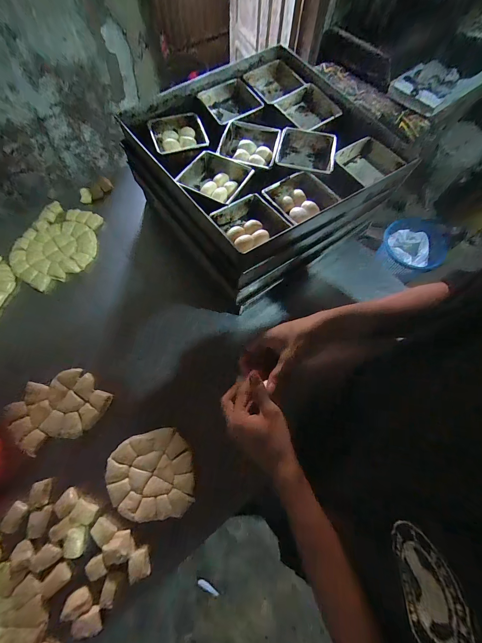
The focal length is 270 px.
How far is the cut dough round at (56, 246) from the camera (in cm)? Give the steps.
Opposite edges: (89, 210), (26, 284)
Actual size ~ 24.0 cm
Size in the image = sqrt((89 - 26)**2 + (284 - 210)**2) = 97 px
Distance = focal length * actual size / size in the image = 270 * 24.0 / 97 = 66.8 cm
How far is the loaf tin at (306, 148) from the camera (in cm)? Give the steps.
Opposite edges: (279, 146), (334, 155)
Actual size ~ 12.3 cm
Size in the image = sqrt((334 - 279)**2 + (155 - 146)**2) = 56 px
Distance = focal length * actual size / size in the image = 270 * 12.3 / 56 = 59.3 cm
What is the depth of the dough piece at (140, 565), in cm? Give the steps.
Opposite edges: (146, 545), (130, 585)
Actual size ~ 7.0 cm
Size in the image = sqrt((146 - 130)**2 + (585 - 545)**2) = 43 px
Distance = focal length * actual size / size in the image = 270 * 7.0 / 43 = 44.0 cm
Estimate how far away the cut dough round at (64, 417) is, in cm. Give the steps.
Opposite edges: (11, 437), (111, 394)
Actual size ~ 21.4 cm
Size in the image = sqrt((111 - 11)**2 + (437 - 394)**2) = 109 px
Distance = focal length * actual size / size in the image = 270 * 21.4 / 109 = 53.0 cm
